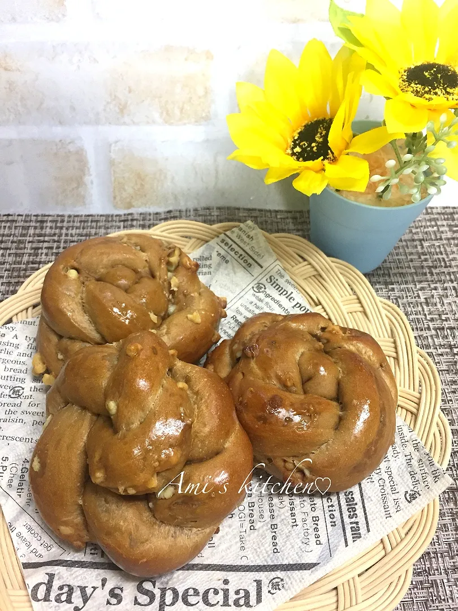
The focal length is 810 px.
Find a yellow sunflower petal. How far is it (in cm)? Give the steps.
Location: (315, 78)
Edges: (314, 38), (316, 117)
Span in the image = √((316 - 314)² + (117 - 38)²) = 79 px
True span ≈ 4.6 cm
Depth = focal length × true span / span in the image = 810 × 4.6 / 79 = 47.2 cm
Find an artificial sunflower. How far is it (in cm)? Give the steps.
Location: (305, 121)
Edges: (267, 59), (351, 189)
Span in the image = √((351 - 267)² + (189 - 59)²) = 155 px
True span ≈ 8.9 cm
Depth = focal length × true span / span in the image = 810 × 8.9 / 155 = 46.5 cm
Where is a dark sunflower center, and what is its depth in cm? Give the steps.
Location: (312, 142)
Edges: (293, 158), (331, 122)
Span in the image = √((331 - 293)² + (158 - 122)²) = 52 px
True span ≈ 3.0 cm
Depth = focal length × true span / span in the image = 810 × 3.0 / 52 = 46.7 cm
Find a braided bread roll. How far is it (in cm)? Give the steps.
Location: (138, 454)
Edges: (120, 342), (160, 573)
Span in the image = √((160 - 120)² + (573 - 342)²) = 234 px
True span ≈ 11.3 cm
Depth = focal length × true span / span in the image = 810 × 11.3 / 234 = 39.1 cm
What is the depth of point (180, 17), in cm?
49.3
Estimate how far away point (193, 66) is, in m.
0.510
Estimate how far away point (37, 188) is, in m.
0.571
